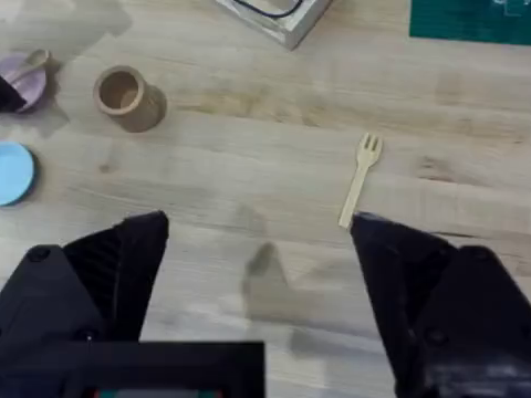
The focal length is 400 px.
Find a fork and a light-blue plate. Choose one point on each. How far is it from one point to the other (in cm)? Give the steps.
Fork: at (370, 144), depth ≈ 46.4 cm
Light-blue plate: at (3, 166), depth ≈ 48.9 cm
Difference across the image ≈ 43.7 cm
Depth difference = 48.9 - 46.4 = 2.5 cm
Straight-line distance = √(difference across the image² + depth difference²) = √(43.7² + 2.5²) = 43.8 cm
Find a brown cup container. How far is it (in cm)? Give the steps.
Pixel: (128, 100)
Opposite edges: (101, 75), (157, 123)
Size in pixels = √((157 - 101)² + (123 - 75)²) = 74 px
True size ≈ 8.0 cm
Distance from the camera = focal length · true size / size in pixels = 400 · 8.0 / 74 = 43.2 cm
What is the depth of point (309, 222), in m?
0.454
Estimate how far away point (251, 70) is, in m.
0.495
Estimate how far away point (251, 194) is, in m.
0.466
